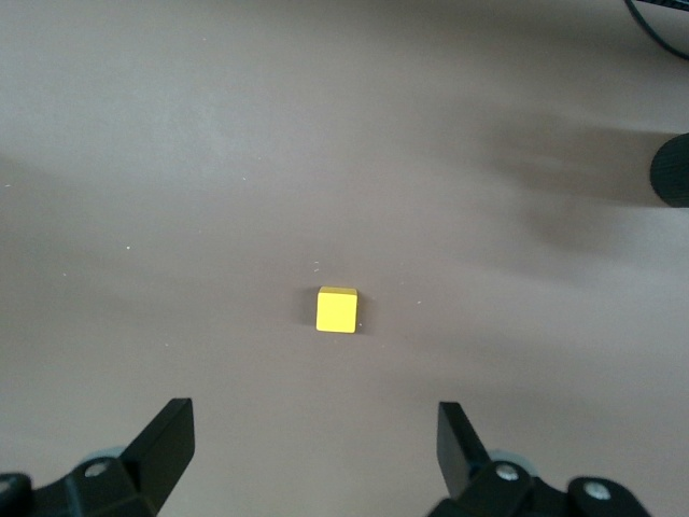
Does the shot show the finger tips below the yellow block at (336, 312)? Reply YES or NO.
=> YES.
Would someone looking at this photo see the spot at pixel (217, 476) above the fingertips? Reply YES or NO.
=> NO.
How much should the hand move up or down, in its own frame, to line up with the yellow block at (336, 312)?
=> Down: 0.050 m.
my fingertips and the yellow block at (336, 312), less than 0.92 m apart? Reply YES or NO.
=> YES.
